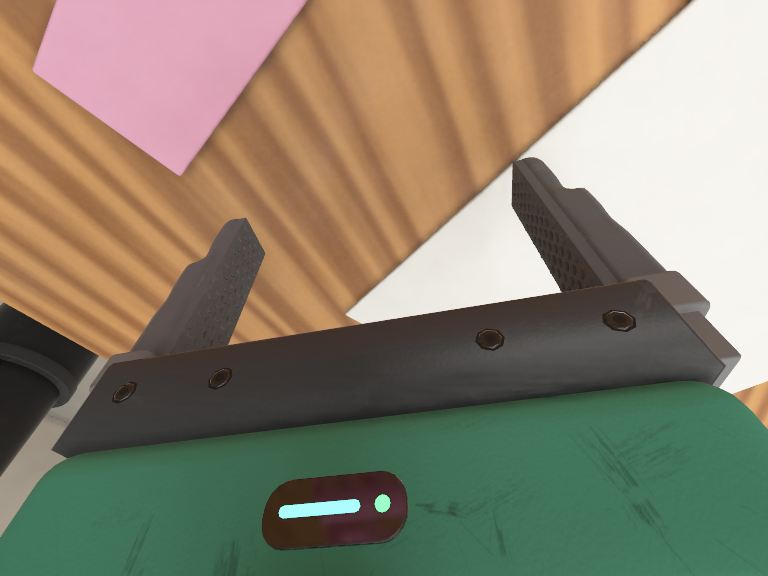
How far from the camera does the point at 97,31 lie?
12.8 centimetres

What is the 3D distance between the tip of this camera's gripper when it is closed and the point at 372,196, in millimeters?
31

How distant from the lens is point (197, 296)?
11.3 cm

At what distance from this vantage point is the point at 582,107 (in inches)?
5.81

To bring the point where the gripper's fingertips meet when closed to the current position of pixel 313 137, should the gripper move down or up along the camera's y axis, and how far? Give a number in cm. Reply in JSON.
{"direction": "up", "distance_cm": 3.5}

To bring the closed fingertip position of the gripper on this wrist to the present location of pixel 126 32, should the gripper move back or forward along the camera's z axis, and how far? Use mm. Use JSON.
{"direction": "back", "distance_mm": 21}

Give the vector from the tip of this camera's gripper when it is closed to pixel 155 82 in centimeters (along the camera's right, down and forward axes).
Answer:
(-8.8, -4.9, -1.0)

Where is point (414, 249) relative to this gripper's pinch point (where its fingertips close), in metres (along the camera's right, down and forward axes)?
(0.020, 0.011, 0.051)

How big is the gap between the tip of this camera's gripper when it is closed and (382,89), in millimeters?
50

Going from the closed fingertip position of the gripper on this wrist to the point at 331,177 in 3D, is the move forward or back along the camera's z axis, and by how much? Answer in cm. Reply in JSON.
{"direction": "forward", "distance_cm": 2.1}

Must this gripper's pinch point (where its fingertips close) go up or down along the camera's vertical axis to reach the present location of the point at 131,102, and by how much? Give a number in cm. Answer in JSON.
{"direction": "up", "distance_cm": 4.4}

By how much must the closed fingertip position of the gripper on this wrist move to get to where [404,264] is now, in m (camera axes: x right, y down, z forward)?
(0.015, 0.019, 0.054)

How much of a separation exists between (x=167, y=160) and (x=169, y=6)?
0.196 ft

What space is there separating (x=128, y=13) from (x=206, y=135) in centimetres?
4.4

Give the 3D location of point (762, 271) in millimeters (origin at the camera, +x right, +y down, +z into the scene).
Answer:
(228, -10, 211)

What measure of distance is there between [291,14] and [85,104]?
0.094m

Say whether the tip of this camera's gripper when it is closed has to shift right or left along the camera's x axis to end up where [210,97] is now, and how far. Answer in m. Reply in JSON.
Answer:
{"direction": "left", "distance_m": 0.068}

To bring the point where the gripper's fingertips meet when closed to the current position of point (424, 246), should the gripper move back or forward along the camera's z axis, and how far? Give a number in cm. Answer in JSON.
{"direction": "forward", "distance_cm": 4.6}

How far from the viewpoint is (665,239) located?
0.636 ft

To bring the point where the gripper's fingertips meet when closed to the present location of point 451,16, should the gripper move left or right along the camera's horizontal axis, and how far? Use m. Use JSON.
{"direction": "right", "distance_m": 0.027}
